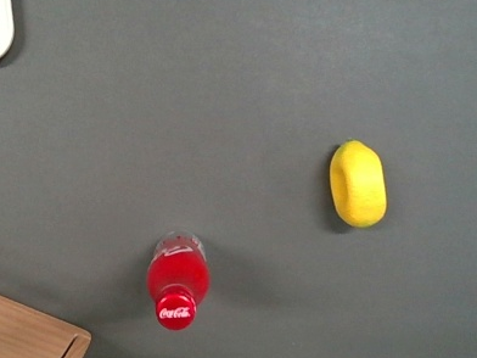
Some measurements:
Prompt: To tow the yellow lemon closer to the centre of the photo, which side of it should the rope be tied to, right or left?
Response: Left

Prompt: When the bottle at x=179, y=277 is pulled away from the yellow lemon, which side of the bottle at x=179, y=277 goes first, right or left?
Response: Left

